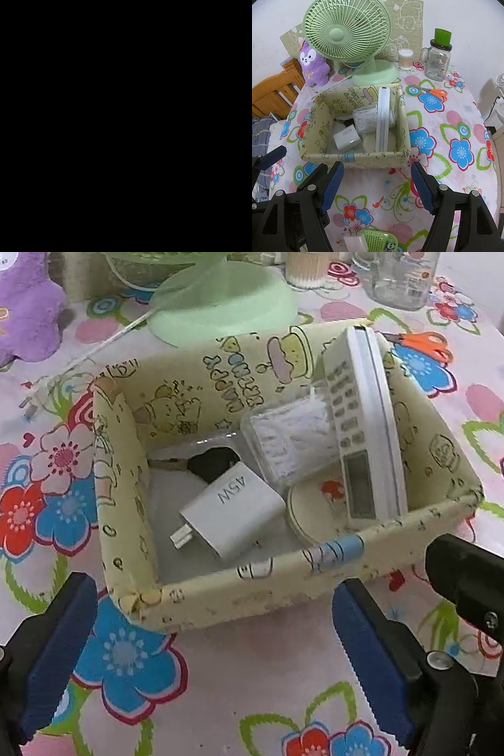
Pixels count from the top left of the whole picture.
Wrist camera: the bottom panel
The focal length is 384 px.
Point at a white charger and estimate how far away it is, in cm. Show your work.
Position in the image: (233, 519)
Edge pixels: (201, 494), (250, 544)
Apparent size = sqrt((250 - 201)^2 + (544 - 494)^2) = 70 px
True size ≈ 4.6 cm
Distance from the camera = focal length * true size / apparent size = 384 * 4.6 / 70 = 25.2 cm
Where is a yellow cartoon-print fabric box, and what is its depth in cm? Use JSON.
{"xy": [449, 450], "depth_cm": 18.3}
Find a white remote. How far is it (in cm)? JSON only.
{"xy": [363, 421], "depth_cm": 20.1}
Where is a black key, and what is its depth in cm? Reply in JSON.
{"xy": [214, 463], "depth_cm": 29.2}
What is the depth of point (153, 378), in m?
0.242
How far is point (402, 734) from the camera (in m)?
0.061
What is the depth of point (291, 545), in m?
0.256
